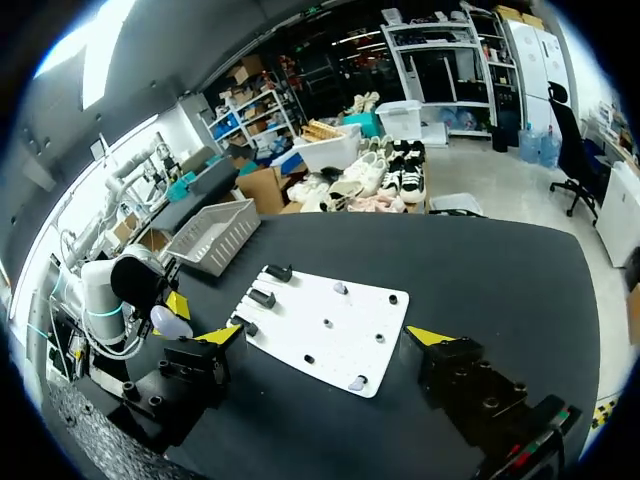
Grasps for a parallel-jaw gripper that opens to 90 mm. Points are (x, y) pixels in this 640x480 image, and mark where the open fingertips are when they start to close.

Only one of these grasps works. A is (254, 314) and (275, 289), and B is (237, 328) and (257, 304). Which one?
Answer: A

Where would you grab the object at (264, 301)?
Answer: [[257, 313], [273, 290]]

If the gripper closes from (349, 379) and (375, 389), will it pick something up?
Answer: Yes

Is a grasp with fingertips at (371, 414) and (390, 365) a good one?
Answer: No

